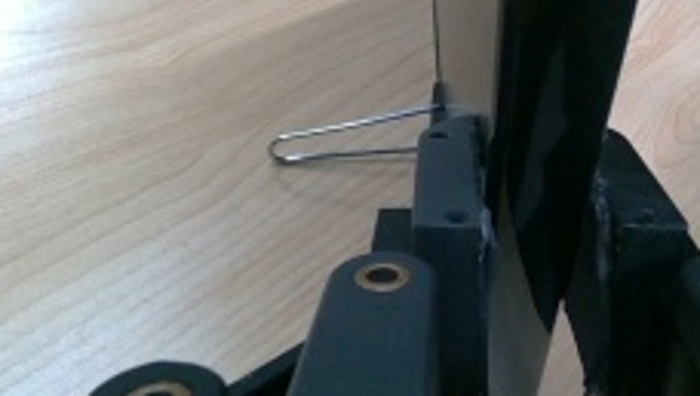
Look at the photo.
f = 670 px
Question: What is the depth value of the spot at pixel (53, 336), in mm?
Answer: 221 mm

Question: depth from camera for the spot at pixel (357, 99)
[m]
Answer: 0.310 m

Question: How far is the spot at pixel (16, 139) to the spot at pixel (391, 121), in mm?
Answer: 147 mm

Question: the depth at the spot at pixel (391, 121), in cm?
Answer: 30.7 cm

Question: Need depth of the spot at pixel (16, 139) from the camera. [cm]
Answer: 26.1 cm

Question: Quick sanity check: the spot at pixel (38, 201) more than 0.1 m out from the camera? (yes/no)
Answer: yes

